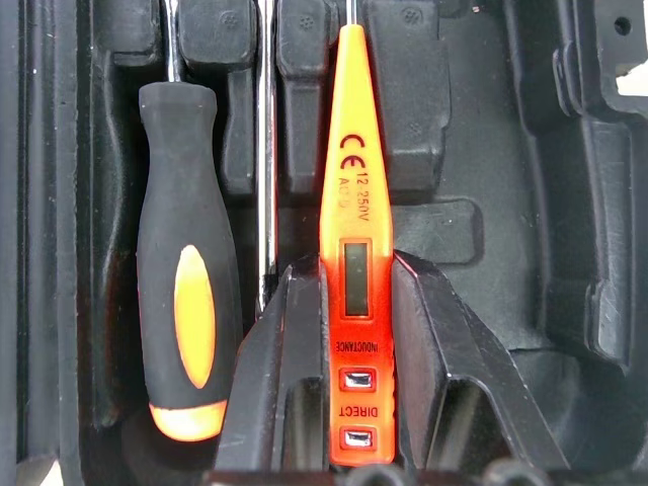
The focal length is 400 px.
**Question:** Measure the straight-line distance from the black-orange handle at (x=186, y=294) to the spot at pixel (x=85, y=174). Measure in mm.
**Answer:** 35

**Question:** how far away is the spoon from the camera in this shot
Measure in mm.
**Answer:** Spoon not found

**Question:** Depth to the spot at pixel (x=317, y=235), please. Measure in mm.
**Answer:** 112

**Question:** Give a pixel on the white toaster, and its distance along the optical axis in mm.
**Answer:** Not in this picture

**Question:** Give me the direct distance from the spot at pixel (x=39, y=322) to the spot at pixel (x=129, y=446). Measure in mm.
**Answer:** 34

